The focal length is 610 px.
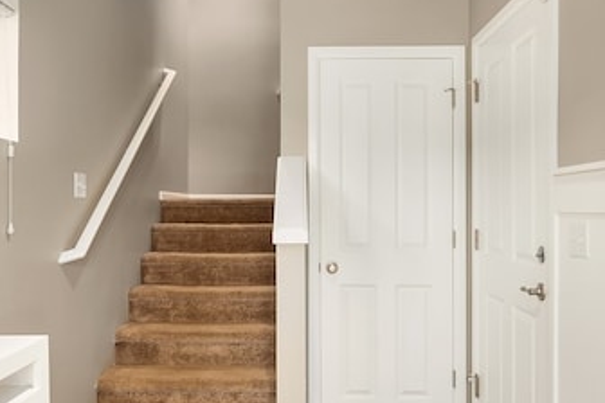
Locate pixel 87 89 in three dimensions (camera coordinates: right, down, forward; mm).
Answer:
(-1012, -520, 2935)

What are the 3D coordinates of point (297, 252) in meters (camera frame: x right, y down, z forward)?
(-0.02, 0.22, 2.60)

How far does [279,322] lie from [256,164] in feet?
10.6

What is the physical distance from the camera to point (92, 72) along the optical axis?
301 centimetres

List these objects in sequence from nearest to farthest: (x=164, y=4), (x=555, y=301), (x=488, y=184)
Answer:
(x=555, y=301) < (x=488, y=184) < (x=164, y=4)

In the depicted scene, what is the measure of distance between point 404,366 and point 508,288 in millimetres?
852

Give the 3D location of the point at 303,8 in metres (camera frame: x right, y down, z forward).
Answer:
(0.00, -1.00, 3.34)

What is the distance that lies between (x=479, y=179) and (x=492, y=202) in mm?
241

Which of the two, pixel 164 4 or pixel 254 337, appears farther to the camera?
pixel 164 4

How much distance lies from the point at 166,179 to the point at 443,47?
227 centimetres

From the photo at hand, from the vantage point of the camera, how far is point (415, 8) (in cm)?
332

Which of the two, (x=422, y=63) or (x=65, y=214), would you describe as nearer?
(x=65, y=214)

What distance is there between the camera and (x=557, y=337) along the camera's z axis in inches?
78.5

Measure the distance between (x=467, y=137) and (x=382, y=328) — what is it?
1.08m

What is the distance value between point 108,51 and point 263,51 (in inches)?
105

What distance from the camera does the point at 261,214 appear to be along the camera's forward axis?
449 cm

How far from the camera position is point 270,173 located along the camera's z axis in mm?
5644

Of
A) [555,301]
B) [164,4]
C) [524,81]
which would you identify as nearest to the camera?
[555,301]

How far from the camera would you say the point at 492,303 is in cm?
283

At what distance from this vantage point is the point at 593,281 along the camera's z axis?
1.77 m

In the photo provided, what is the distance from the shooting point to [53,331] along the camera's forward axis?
2.45 meters

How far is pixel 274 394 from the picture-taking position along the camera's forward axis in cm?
291

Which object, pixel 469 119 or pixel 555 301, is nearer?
pixel 555 301
